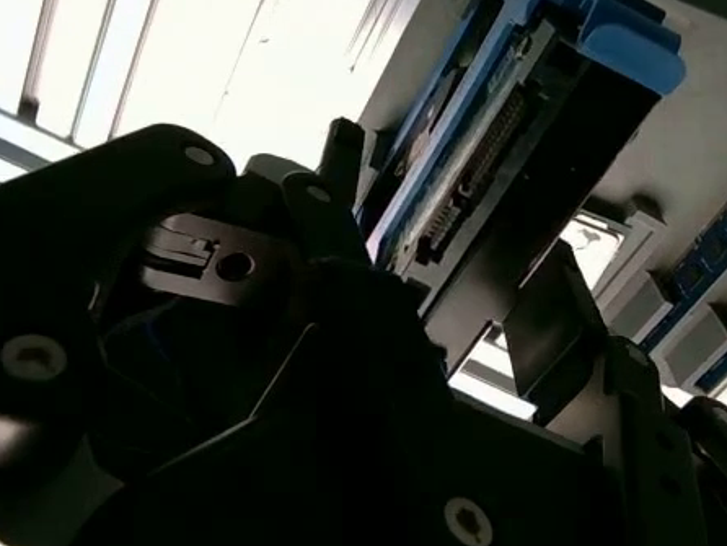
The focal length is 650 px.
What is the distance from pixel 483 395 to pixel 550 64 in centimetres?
26.1

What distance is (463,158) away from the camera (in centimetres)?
12.2

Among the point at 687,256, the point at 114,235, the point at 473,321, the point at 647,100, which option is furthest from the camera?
the point at 687,256

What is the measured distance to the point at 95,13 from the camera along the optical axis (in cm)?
26.3

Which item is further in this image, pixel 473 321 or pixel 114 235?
pixel 473 321

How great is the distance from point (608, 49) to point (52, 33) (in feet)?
0.815

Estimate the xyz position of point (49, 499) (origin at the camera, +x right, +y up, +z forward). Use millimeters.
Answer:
(-30, -22, 64)

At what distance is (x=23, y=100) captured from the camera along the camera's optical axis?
0.286 metres

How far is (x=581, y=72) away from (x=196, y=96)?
0.678ft

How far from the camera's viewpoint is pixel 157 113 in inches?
11.11

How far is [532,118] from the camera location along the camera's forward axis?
0.365 ft

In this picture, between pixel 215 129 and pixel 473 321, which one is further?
pixel 215 129

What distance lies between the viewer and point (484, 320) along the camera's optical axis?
0.437 ft

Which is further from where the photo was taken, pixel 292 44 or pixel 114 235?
pixel 292 44

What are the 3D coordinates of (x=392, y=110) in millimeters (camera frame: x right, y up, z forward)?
(12, 67, 263)

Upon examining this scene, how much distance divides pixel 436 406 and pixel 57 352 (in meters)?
0.042

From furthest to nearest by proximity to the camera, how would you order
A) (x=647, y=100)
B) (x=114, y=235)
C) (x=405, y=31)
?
(x=405, y=31) > (x=647, y=100) > (x=114, y=235)

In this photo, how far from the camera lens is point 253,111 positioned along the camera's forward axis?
278mm

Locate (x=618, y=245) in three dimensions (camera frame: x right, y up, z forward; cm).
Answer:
(10.9, 1.2, 27.1)

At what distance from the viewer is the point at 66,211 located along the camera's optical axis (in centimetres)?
8.4

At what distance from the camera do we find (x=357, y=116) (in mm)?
274

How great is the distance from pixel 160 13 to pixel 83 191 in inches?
7.91

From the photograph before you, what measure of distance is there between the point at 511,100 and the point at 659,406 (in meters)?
0.058
